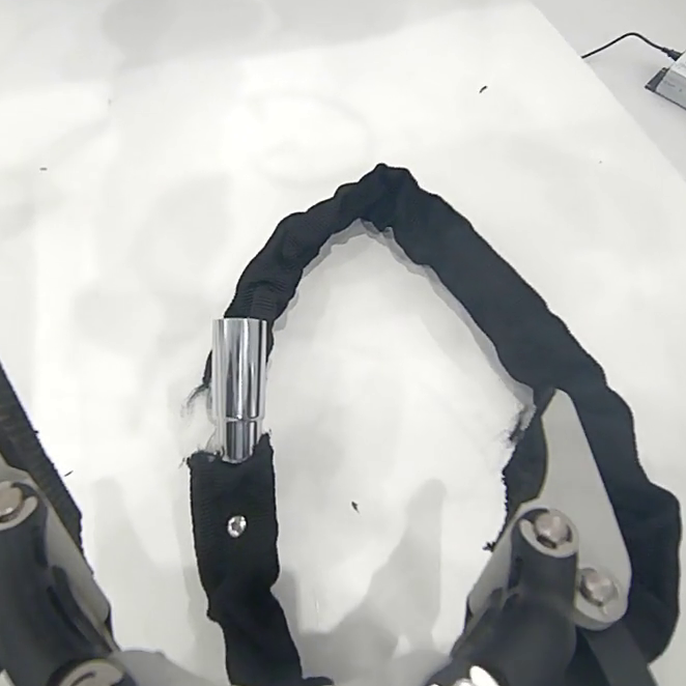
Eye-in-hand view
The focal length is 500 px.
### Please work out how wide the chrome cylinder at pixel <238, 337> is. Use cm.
1.9 cm

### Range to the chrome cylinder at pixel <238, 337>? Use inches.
6.8 in

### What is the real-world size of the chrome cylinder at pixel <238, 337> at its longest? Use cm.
4.9 cm

